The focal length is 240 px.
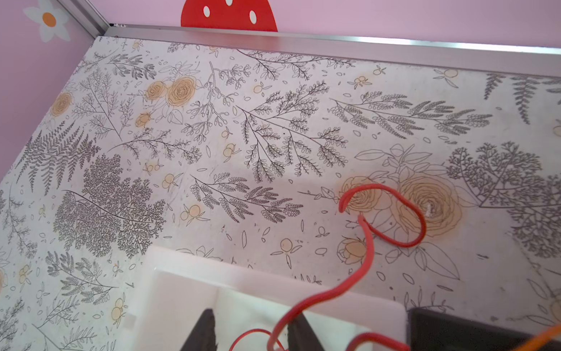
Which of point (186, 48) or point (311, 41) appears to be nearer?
point (311, 41)

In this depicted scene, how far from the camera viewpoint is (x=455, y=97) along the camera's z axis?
0.201 m

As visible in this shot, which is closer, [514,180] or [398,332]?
[398,332]

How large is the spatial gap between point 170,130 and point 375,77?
20.8 centimetres

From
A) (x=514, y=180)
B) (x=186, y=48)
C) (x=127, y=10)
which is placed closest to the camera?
(x=514, y=180)

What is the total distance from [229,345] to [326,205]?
0.119 meters

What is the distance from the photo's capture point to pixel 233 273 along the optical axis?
4.30 inches

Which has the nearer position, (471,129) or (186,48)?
(471,129)

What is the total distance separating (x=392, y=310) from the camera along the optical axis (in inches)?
3.63

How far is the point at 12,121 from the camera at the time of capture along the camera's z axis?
1.116 feet

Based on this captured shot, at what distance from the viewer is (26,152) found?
12.08 inches

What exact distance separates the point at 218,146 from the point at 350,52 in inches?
5.94

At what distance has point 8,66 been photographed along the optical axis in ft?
1.064

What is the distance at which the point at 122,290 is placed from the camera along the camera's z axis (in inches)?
7.81

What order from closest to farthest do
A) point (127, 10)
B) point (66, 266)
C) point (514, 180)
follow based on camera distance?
1. point (514, 180)
2. point (66, 266)
3. point (127, 10)

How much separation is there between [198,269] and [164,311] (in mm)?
35

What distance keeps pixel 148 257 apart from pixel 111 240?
0.141m

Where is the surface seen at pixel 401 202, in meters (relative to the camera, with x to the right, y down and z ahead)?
(0.083, 0.018, 0.180)

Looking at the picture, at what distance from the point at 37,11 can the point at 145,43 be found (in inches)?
7.90

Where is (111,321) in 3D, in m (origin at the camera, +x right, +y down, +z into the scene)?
(-0.148, 0.119, 0.191)

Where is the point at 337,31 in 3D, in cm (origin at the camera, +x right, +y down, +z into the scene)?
(5.8, -14.1, 27.1)

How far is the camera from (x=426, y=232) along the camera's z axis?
170mm

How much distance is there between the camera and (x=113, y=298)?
7.79 inches
